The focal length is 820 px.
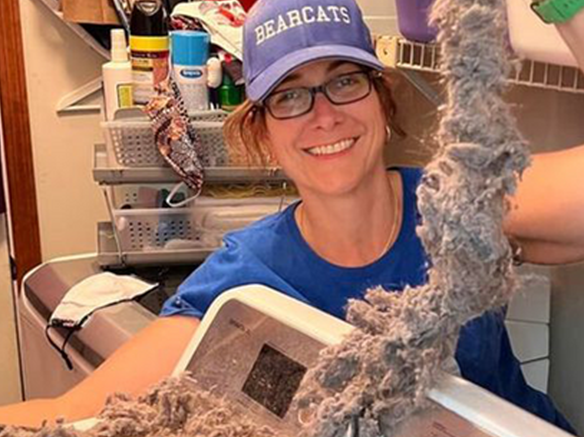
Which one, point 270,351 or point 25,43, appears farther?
point 25,43

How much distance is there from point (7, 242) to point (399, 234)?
0.67 meters

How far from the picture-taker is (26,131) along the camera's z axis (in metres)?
1.32

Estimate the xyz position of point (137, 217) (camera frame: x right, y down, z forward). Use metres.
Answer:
(-0.27, 0.00, 1.44)

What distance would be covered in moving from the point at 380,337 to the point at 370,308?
3 centimetres

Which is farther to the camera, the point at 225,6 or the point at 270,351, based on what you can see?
the point at 225,6

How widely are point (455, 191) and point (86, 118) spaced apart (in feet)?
3.30

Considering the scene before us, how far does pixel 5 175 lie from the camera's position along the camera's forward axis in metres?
1.29

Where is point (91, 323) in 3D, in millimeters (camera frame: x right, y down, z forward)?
(-301, 157, 1228)

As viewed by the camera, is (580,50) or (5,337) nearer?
(580,50)

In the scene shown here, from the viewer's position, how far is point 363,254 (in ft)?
2.89

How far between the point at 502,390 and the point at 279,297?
0.22m

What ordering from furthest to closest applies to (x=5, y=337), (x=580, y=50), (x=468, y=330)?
1. (x=5, y=337)
2. (x=468, y=330)
3. (x=580, y=50)

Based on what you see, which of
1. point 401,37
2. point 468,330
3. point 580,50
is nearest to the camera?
point 580,50

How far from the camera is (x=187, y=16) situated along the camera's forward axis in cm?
141

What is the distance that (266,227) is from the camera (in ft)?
3.14

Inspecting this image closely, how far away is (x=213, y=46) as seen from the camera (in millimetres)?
1432

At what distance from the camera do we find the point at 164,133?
1.40 meters

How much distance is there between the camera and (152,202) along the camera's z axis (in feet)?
4.84

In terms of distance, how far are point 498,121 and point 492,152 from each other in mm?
21

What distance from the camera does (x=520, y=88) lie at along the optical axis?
0.61 meters

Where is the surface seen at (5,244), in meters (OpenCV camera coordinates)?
(-0.43, 0.04, 1.24)

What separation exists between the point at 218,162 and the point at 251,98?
1.86ft
